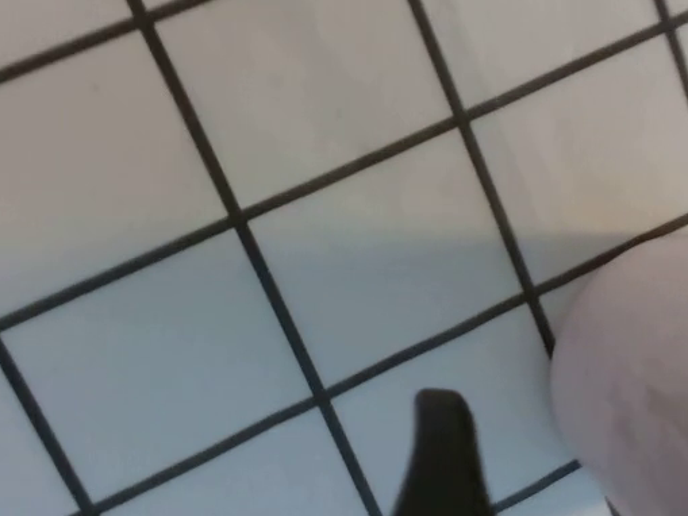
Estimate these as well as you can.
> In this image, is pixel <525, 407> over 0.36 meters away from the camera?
No
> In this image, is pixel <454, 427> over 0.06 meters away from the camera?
Yes
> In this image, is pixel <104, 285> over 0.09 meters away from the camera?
Yes
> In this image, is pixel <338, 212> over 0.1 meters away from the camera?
Yes
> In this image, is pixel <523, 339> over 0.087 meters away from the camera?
Yes
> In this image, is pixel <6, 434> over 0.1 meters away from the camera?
Yes
